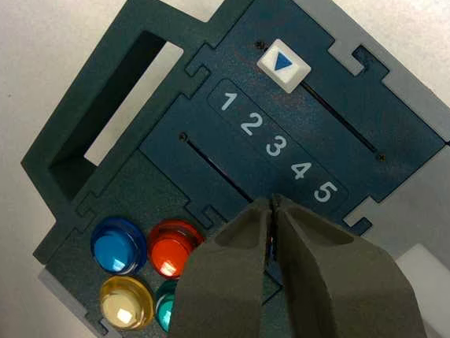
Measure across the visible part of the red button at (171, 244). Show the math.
Actual size ≈ 2.8 cm
Endpoints: (155, 269), (186, 222)
Size in pixels = √((186 − 155)² + (269 − 222)²) = 56 px
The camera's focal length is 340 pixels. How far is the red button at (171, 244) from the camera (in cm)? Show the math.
Depth = focal length × actual size / size in pixels = 340 × 2.8 / 56 = 17.0 cm
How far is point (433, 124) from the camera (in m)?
0.136
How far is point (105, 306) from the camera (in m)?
0.178
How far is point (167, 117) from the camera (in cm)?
15.9
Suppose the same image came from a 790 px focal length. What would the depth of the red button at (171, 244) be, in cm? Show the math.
Depth = focal length × actual size / size in pixels = 790 × 2.8 / 56 = 39.5 cm
